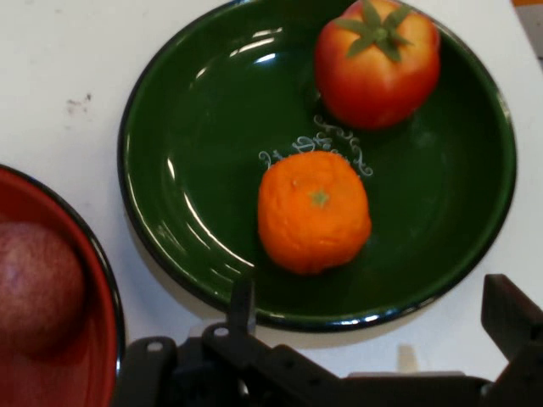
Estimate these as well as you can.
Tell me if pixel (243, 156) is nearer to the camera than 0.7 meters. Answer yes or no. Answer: Yes.
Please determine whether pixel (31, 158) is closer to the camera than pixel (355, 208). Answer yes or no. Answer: No.
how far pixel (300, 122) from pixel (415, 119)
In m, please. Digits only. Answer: 0.073
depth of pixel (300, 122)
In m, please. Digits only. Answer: 0.334
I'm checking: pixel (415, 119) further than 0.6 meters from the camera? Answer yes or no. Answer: No.
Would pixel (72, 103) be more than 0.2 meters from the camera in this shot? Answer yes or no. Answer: Yes.
